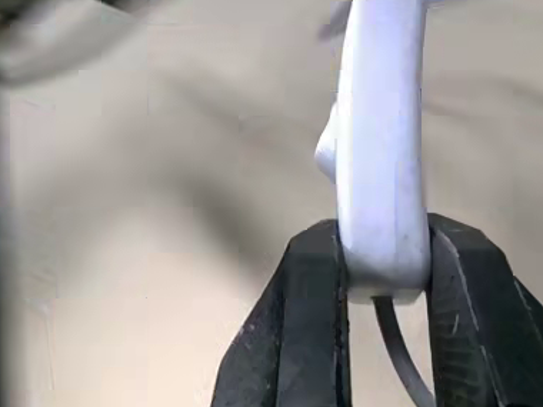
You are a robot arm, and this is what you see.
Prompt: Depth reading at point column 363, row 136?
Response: I'd estimate 9.3 centimeters.

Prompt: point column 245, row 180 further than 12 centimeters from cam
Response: Yes

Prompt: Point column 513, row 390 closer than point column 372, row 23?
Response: Yes

